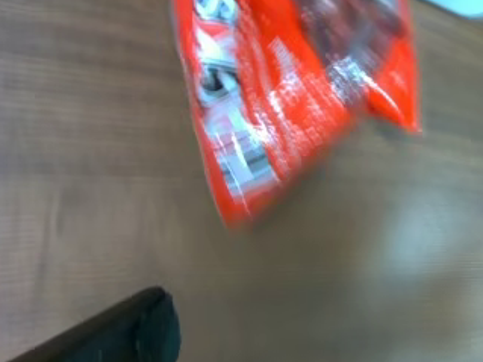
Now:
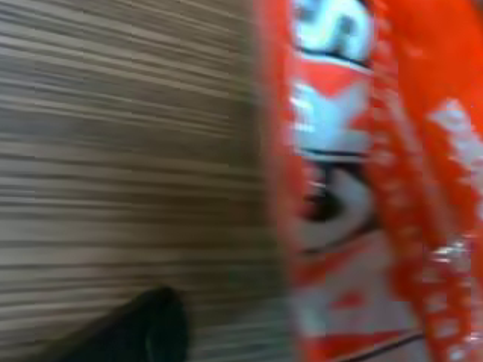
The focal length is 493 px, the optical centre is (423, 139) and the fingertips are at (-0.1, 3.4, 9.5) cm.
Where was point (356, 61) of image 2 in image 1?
[229, 22]
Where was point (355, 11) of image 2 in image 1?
out of view
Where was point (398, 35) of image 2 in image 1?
[252, 10]
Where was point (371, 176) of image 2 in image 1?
[238, 73]
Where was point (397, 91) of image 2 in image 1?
[253, 38]
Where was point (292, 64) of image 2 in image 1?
[194, 21]
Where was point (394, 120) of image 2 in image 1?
[250, 49]
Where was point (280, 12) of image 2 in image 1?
[187, 0]
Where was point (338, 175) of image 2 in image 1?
[221, 73]
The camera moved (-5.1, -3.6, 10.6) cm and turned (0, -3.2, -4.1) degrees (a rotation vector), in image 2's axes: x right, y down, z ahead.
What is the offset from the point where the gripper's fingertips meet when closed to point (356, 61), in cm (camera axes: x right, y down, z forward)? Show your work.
In image 1: (229, 22)
Lens distortion: small
Corrected for the turn = (229, 22) rotated by (0, 3.2, 4.1) degrees = (269, 12)
Shift in x = 269 - 356 = -87 px
Pixels from centre = 269 - 423 = -154 px
Depth = (focal length * move right - pixels from centre * move ahead) / shift = (493 * (-5.1) - (-154) * 10.6) / (-87) = (-2514.3 - (-1632.4)) / (-87) = -881.9 / (-87) = 10.1 cm
Right of the camera = (x - centre x) * depth / focal length = (356 - 423) * 10.1 / 493 = -1.4 cm
Down from the camera = (y - centre y) * depth / focal length = (61 - 139) * 10.1 / 493 = -1.6 cm
Offset = (right, down, depth) - fingertips = (-1.4, -1.6, 10.1) - (-0.1, 3.4, 9.5) = (-1.3, -5.0, 0.6) cm
If I closed now, would that point be between the fingertips? no
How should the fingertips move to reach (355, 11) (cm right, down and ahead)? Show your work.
In image 1: out of view, so can't triangulate
Estimated depth: about 9.5 cm
Right of the camera = (x - centre x) * depth / focal length = (355 - 423) * 9.5 / 493 = -1.3 cm
Down from the camera = (y - centre y) * depth / focal length = (11 - 139) * 9.5 / 493 = -2.5 cm
Offset = (right, down, depth) - fingertips = (-1.3, -2.5, 9.5) - (-0.1, 3.4, 9.5) = (-1.2, -5.9, 0.0) cm
If I closed now, would that point be between the fingertips? no
